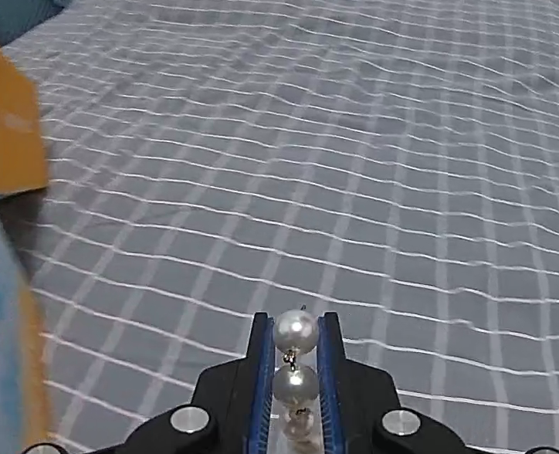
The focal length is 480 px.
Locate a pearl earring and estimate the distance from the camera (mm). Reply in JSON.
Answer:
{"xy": [291, 350], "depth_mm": 117}

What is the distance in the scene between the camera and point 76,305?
1.213ft

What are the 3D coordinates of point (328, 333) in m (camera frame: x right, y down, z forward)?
(0.011, 0.025, 0.110)

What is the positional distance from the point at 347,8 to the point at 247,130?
440mm

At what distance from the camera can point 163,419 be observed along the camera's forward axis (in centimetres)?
7.9

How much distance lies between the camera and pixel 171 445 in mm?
73

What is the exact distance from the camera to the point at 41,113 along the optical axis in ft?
2.026

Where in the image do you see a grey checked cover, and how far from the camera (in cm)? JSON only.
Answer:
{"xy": [442, 174], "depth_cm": 52.3}

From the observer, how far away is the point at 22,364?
0.277 meters

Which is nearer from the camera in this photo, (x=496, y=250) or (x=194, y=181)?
(x=496, y=250)

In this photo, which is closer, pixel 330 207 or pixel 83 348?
pixel 83 348

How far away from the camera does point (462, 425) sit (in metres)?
0.291

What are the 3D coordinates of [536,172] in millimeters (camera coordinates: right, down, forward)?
(319, -67, 529)

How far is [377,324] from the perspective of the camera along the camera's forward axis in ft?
1.176

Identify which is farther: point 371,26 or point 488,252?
point 371,26

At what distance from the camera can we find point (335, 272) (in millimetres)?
401

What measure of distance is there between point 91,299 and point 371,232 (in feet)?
0.852

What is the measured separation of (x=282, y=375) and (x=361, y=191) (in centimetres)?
39.4

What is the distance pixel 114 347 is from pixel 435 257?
0.938 ft
